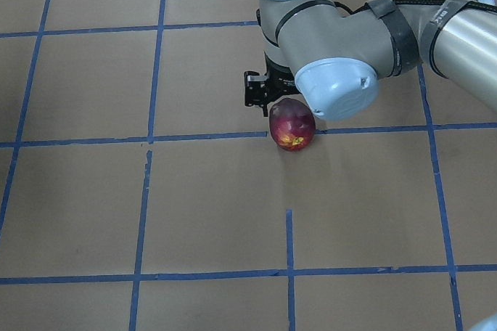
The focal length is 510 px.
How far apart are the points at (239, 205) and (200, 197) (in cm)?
6.6
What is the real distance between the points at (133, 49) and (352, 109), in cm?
58.8
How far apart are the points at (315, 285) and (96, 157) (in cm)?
43.5
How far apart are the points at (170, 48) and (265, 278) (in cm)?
47.1
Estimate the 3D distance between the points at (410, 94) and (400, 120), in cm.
5.7
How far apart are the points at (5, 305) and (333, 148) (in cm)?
58.1
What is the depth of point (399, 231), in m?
0.804
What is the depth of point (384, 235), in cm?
80.0
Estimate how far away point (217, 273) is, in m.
0.794
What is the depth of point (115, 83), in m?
0.946
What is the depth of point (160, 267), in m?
0.798
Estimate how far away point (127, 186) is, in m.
0.862
